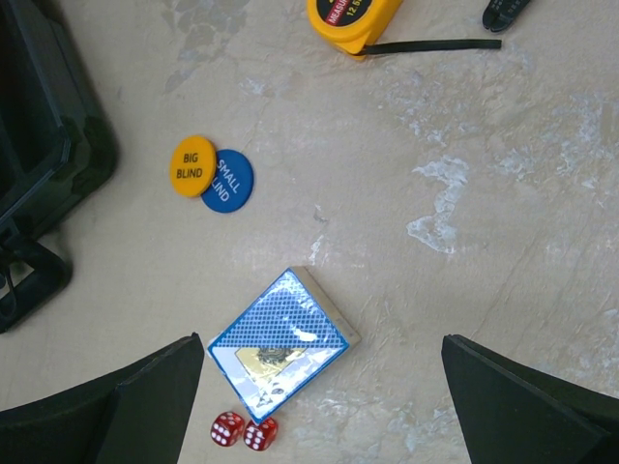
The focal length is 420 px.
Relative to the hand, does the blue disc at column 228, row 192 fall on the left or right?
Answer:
Easy: left.
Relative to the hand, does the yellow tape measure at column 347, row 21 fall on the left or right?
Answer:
Easy: right.
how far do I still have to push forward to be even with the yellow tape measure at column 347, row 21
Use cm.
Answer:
20.7 cm along the approach axis.
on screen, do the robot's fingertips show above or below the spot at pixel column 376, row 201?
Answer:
The robot's fingertips appear below the spot at pixel column 376, row 201 in the photo.
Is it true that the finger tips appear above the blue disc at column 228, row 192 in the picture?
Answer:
No.
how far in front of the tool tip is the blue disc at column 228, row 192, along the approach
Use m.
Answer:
The blue disc at column 228, row 192 is 0.176 m ahead.
